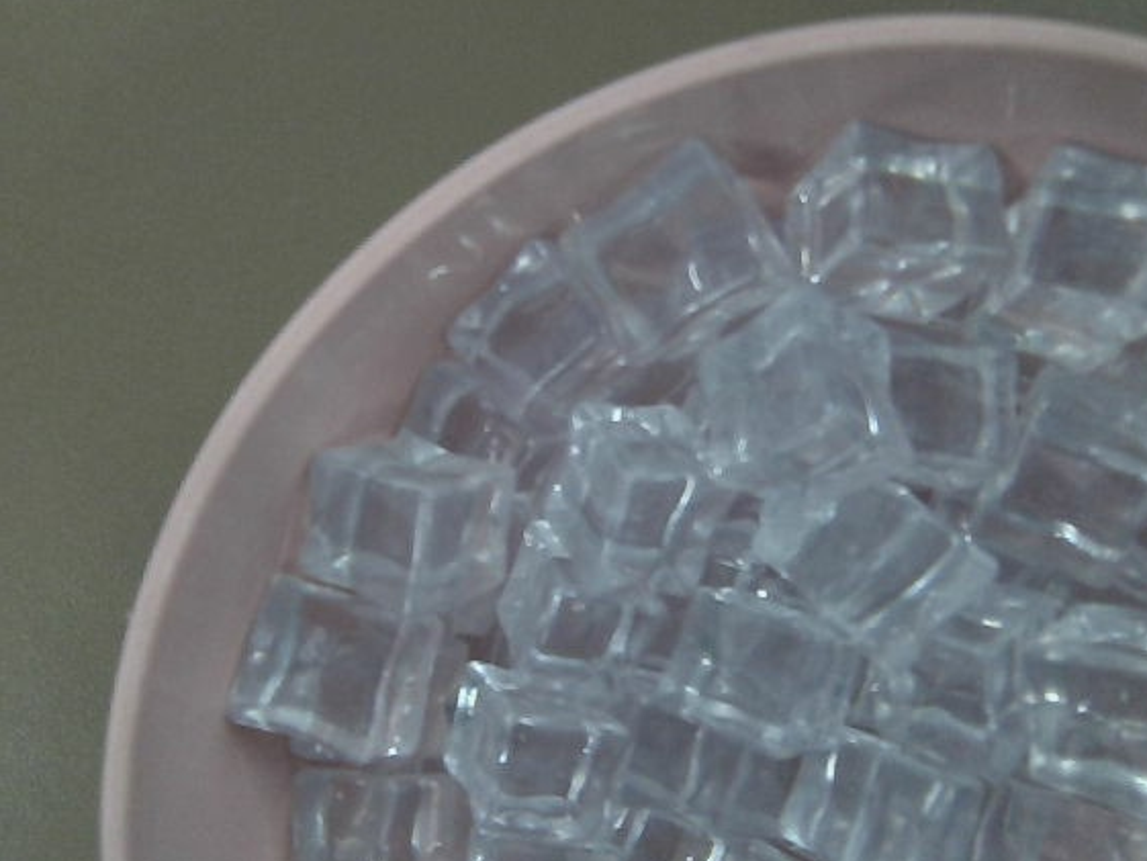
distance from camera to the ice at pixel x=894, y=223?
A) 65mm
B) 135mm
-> B
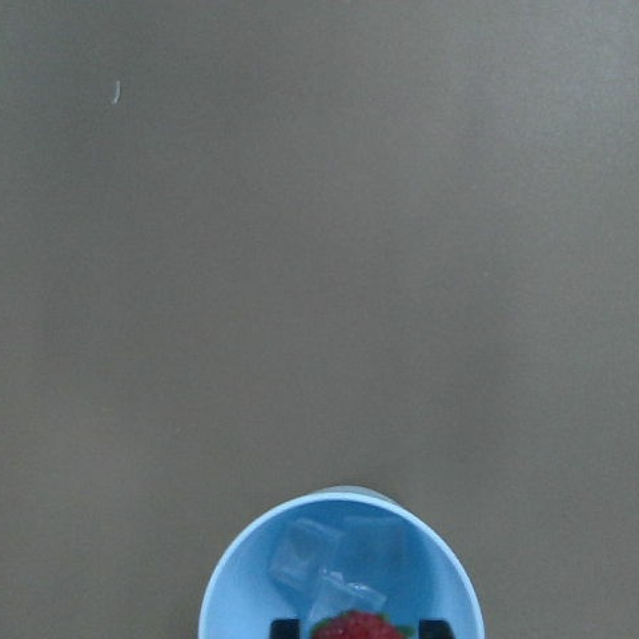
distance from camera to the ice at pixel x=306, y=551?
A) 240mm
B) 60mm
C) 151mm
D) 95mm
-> A
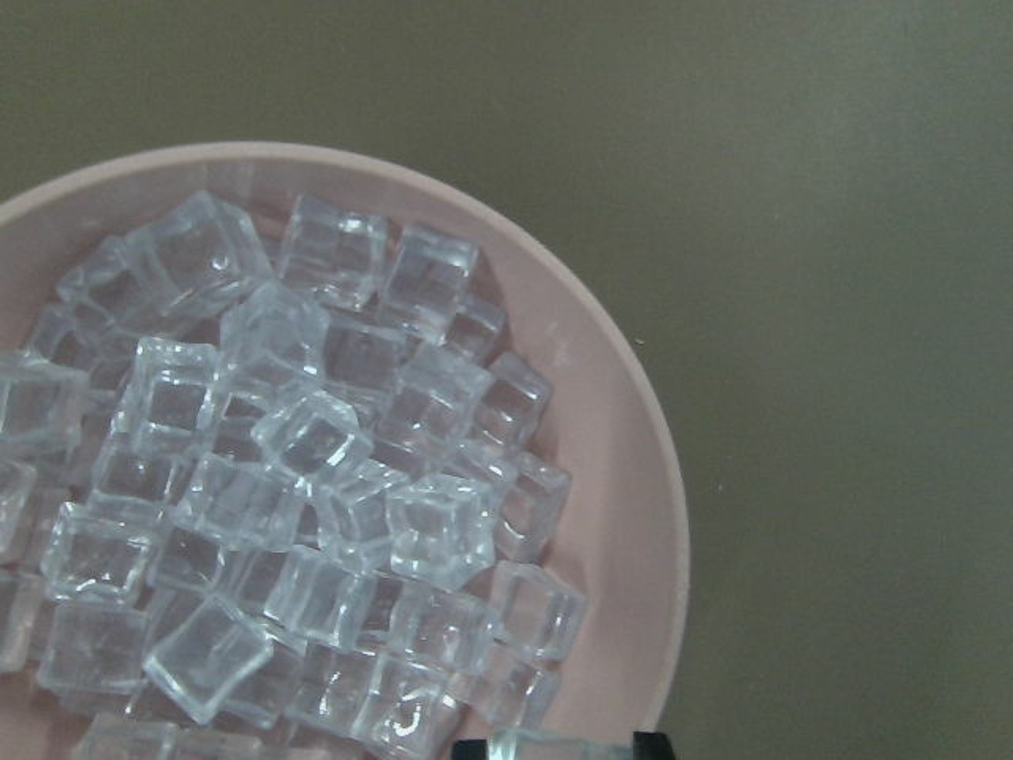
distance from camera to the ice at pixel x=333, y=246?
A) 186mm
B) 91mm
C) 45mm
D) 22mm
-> A
